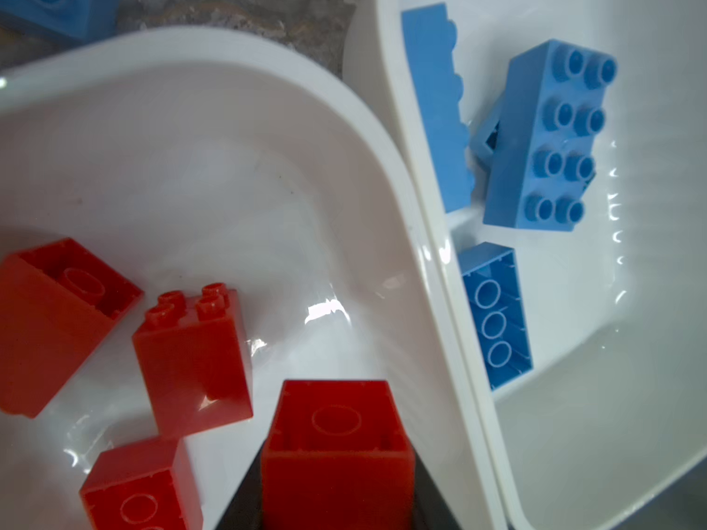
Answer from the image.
How far away from the viewer does the surface at (23, 266) sit, in cm?
8.1
From the camera, how far is the surface at (405, 69), in cm?
7.4
Now determine: the surface at (203, 458) or the surface at (458, 157), which is farther from the camera?
surface at (203, 458)
From the surface at (324, 257), how far is the surface at (375, 301), in cm?
3.0
